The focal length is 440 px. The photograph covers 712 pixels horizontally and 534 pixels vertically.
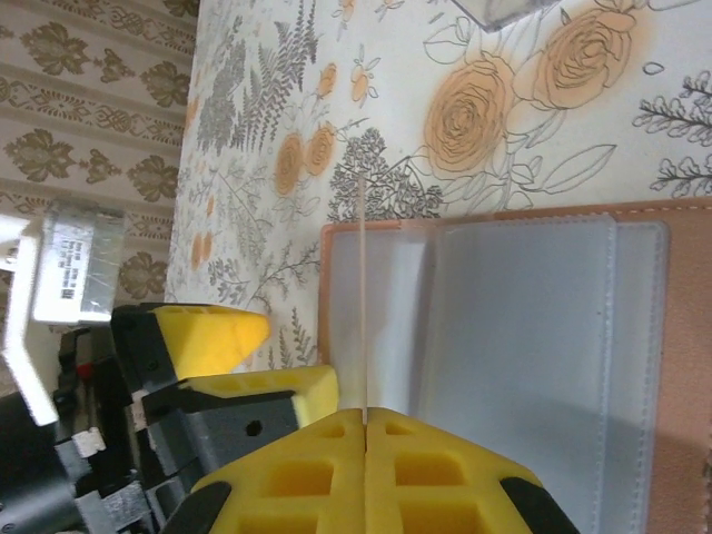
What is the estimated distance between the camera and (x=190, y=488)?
14.0 centimetres

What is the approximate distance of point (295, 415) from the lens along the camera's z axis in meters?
0.153

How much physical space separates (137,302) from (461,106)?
23.13 inches

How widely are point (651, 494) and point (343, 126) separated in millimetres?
189

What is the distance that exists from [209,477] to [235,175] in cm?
32.5

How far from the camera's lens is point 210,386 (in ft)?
0.499

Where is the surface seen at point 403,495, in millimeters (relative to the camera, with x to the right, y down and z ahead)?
(6, 32, 60)

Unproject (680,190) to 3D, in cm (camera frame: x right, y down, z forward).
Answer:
(7.0, -1.6, 9.3)

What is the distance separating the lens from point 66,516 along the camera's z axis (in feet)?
0.498

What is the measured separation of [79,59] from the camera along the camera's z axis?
57.6 cm

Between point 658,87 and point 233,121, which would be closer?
point 658,87

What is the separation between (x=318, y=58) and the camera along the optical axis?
0.252m

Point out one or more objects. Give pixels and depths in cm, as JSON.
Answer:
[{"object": "open card holder", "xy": [679, 367], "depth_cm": 9.0}]

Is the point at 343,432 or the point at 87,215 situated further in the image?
the point at 87,215

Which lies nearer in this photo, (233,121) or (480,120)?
(480,120)

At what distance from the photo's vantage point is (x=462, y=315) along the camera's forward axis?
14.0cm

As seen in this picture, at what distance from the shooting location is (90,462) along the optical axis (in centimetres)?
14.2

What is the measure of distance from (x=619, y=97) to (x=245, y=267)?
0.853 feet
